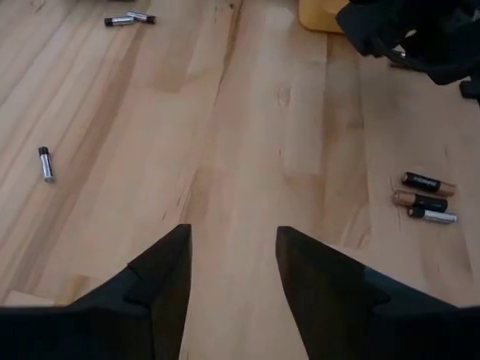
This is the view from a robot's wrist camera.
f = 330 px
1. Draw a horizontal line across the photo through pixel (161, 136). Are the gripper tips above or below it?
below
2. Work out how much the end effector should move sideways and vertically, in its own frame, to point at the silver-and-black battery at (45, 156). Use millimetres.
left 184 mm; down 37 mm
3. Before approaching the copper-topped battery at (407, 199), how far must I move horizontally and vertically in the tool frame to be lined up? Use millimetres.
right 199 mm; down 73 mm
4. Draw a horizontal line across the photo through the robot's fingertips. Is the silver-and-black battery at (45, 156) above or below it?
above
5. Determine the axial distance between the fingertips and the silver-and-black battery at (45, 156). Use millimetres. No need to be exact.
242 mm
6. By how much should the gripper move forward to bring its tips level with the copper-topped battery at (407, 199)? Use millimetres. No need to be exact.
210 mm
